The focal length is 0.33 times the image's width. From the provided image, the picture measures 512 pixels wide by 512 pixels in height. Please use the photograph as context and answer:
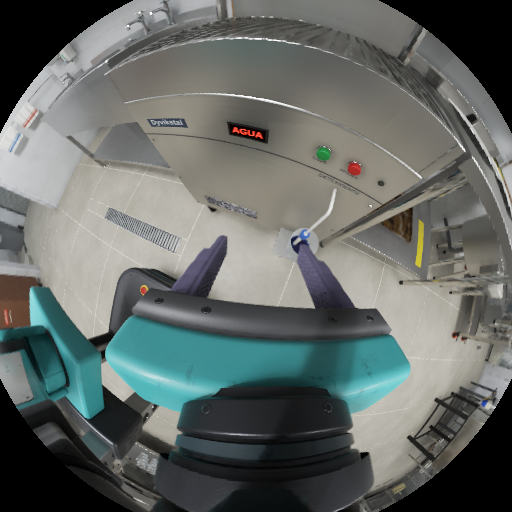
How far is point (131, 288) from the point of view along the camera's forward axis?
2.104 feet

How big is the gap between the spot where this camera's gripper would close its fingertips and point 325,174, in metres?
0.217

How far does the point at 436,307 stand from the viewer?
87.5cm

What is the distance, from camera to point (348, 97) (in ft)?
0.395

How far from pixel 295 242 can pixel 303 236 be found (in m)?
0.120

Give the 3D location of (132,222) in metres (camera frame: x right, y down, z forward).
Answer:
(-0.924, -0.251, 1.030)

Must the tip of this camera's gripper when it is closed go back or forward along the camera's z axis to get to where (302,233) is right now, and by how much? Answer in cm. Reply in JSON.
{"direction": "forward", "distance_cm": 28.8}

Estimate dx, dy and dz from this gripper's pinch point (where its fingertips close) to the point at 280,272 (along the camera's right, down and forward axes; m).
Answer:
(0.124, 0.098, 0.713)

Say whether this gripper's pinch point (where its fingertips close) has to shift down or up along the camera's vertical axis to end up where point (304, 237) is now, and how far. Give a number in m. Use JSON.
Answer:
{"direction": "up", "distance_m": 0.047}

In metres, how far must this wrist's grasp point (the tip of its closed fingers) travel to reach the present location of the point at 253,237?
0.742

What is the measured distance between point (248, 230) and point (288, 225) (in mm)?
335

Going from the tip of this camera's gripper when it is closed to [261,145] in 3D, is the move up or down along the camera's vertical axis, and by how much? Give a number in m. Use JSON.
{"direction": "up", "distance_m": 0.204}

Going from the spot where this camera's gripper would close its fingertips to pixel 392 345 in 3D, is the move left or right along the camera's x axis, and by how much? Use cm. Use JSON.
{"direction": "right", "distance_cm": 5.3}

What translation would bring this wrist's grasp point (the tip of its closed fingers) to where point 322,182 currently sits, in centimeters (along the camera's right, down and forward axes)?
(13.2, -14.8, 11.4)

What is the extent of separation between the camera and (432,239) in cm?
94.8

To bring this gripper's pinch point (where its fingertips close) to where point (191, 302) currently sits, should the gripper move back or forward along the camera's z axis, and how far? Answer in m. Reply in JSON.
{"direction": "back", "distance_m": 0.134}

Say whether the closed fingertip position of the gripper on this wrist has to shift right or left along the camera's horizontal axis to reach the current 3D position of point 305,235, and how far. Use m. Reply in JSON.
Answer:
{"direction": "right", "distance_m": 0.140}

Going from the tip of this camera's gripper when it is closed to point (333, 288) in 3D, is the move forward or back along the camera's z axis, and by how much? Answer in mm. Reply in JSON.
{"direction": "back", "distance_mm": 91}

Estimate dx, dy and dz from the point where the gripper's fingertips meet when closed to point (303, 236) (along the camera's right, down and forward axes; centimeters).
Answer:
(13.3, -5.0, 28.7)
